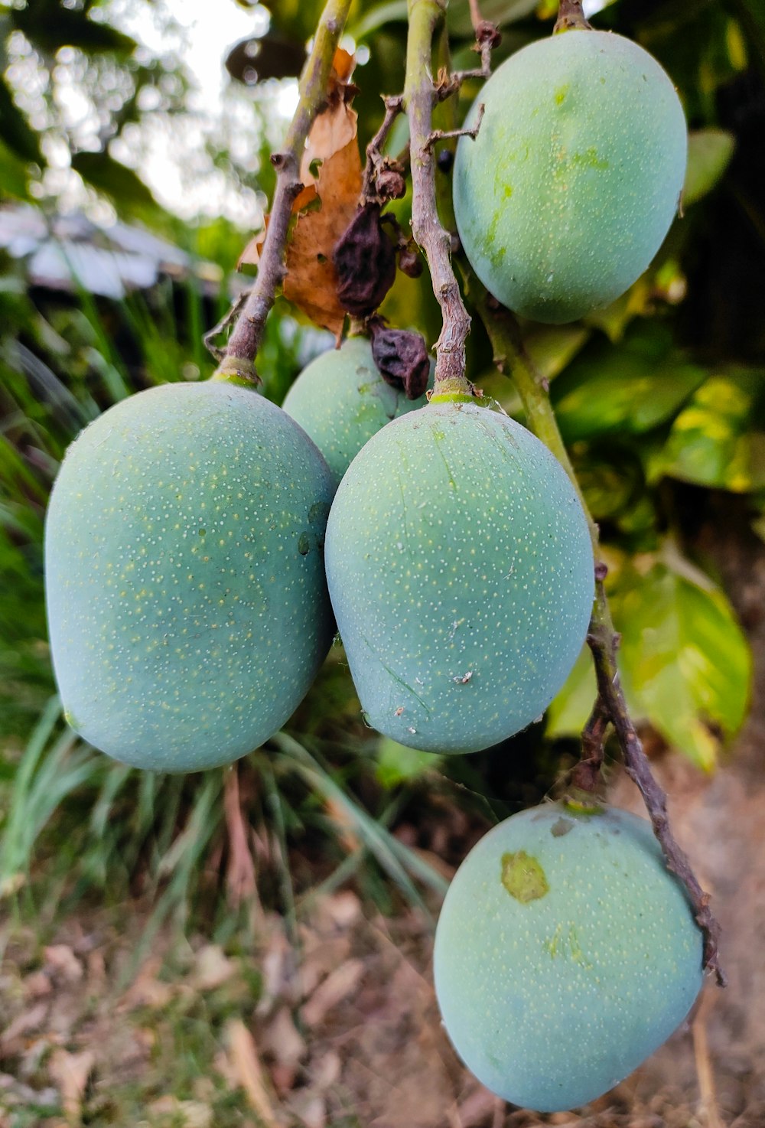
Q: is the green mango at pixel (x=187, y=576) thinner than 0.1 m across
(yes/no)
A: Yes.
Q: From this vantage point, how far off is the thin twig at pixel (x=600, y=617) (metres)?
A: Roughly 0.286 m from the viewpoint.
